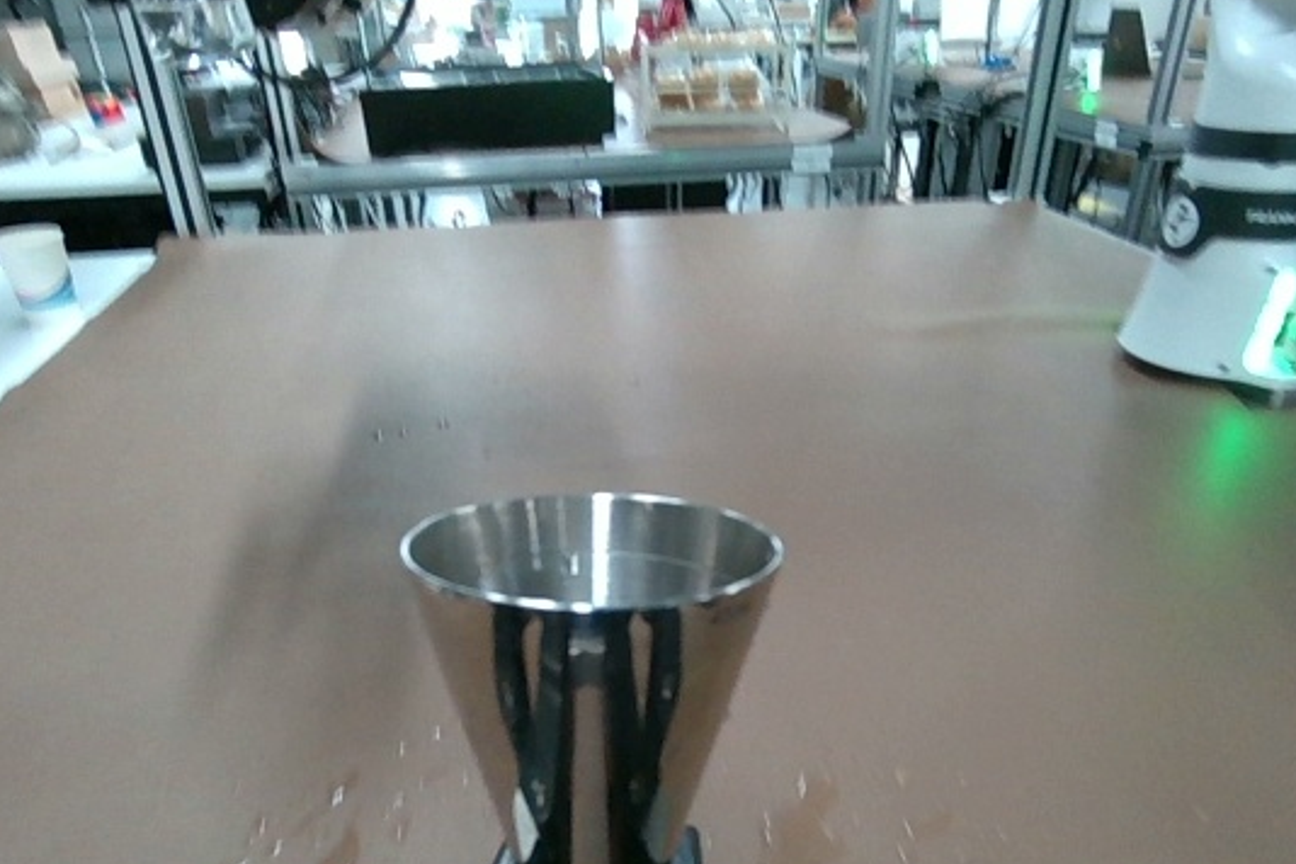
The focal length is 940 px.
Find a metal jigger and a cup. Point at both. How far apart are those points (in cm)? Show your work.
Metal jigger: at (590, 620), depth ≈ 9.5 cm
Cup: at (30, 248), depth ≈ 94.7 cm
Difference across the image ≈ 70.9 cm
Depth difference = 94.7 - 9.5 = 85.2 cm
Total distance = √(difference across the image² + depth difference²) = √(70.9² + 85.2²) = 110.8 cm
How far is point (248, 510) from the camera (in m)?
0.606
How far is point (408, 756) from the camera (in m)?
0.412
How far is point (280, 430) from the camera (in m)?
0.711
